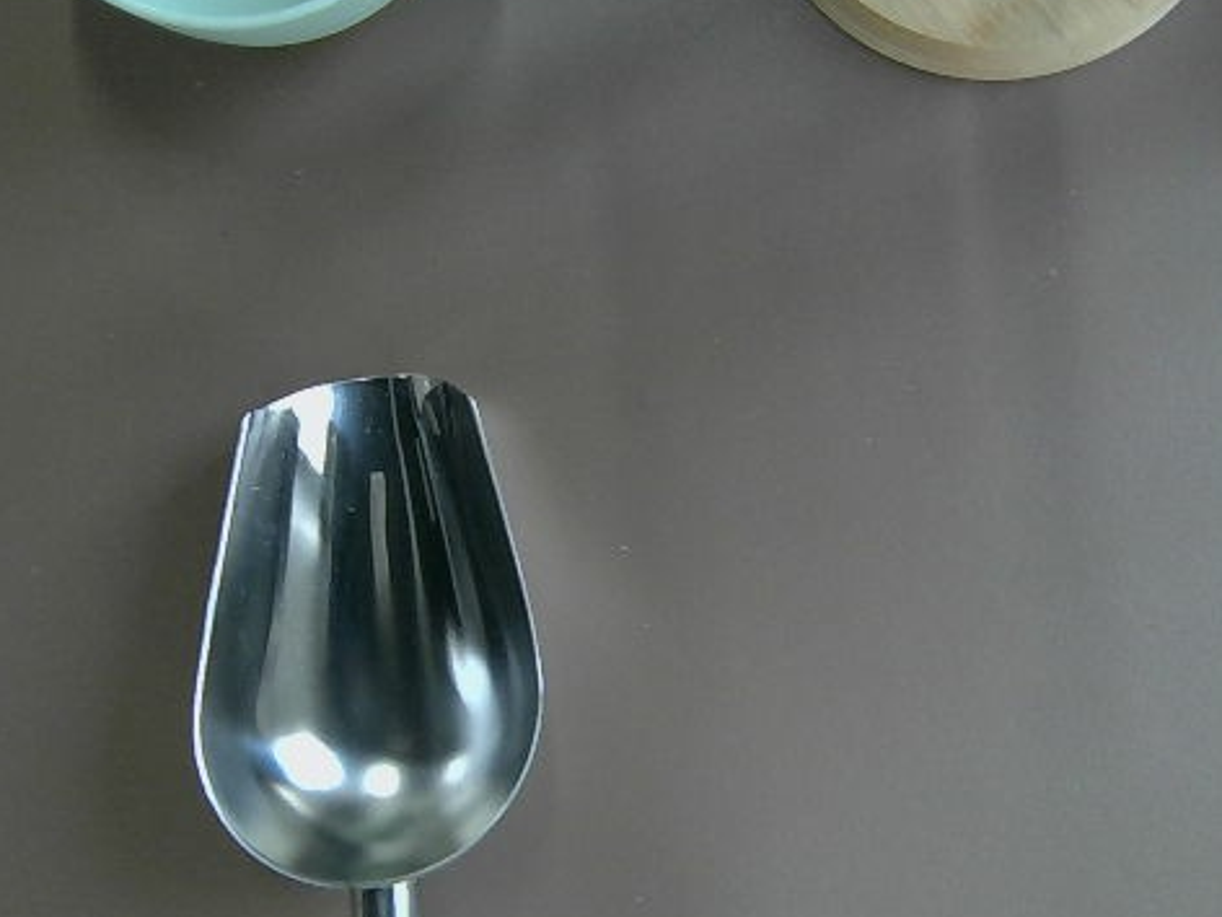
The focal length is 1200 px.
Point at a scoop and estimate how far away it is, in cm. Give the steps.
Location: (371, 667)
Endpoints: (195, 748), (532, 748)
Size in pixels = 532 − 195 = 337 px
True size ≈ 9.2 cm
Depth = focal length × true size / size in pixels = 1200 × 9.2 / 337 = 32.8 cm
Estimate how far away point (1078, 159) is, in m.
0.363
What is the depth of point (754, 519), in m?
0.364
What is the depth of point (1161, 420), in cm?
36.0
